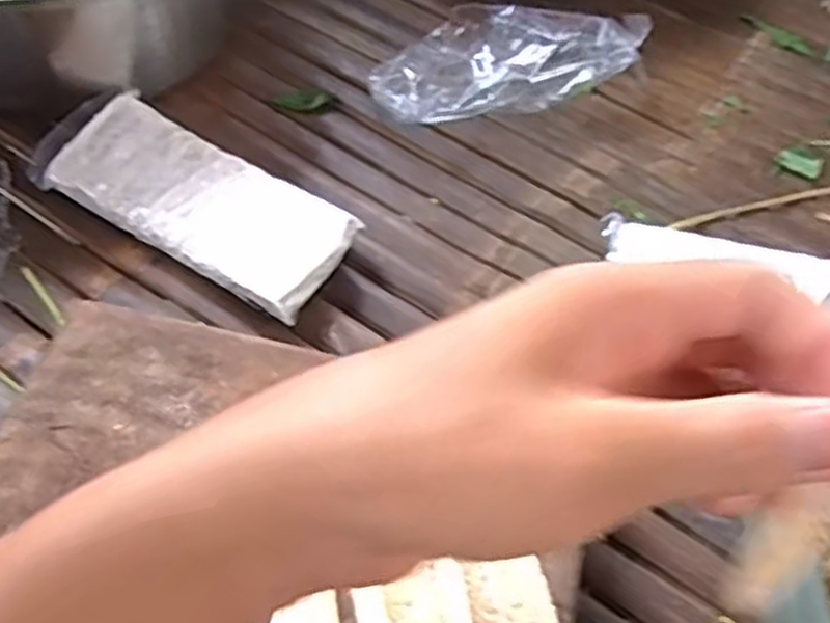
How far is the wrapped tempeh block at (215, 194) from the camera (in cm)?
54.3
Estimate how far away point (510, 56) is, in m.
0.603
